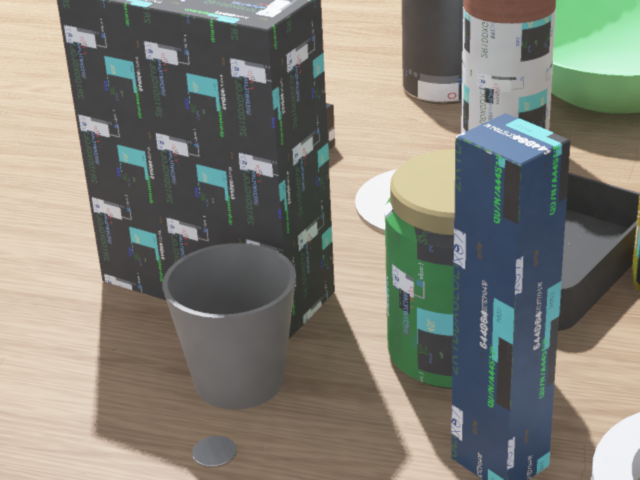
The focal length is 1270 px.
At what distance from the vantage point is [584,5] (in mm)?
1155

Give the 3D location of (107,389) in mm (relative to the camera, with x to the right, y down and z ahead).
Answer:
(-131, 92, 785)

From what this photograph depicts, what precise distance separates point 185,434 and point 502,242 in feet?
0.793

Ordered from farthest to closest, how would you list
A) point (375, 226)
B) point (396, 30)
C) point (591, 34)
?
point (396, 30) > point (591, 34) > point (375, 226)

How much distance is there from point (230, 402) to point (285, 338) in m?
0.051

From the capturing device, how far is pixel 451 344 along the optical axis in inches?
29.33

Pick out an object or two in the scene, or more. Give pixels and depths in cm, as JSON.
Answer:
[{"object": "box", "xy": [506, 295], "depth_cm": 62.5}]

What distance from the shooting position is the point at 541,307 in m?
0.640

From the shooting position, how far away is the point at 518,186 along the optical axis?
588 mm

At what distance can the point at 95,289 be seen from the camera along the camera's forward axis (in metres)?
0.880

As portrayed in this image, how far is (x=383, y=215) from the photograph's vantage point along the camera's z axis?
0.939 metres

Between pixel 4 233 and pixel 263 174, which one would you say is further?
pixel 4 233

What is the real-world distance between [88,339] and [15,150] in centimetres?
29.1

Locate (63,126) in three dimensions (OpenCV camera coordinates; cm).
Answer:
(-22.1, -9.8, 109.8)

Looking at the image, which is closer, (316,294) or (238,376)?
(238,376)

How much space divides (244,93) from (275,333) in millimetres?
140

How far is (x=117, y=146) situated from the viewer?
81.4 centimetres

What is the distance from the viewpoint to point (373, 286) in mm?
868
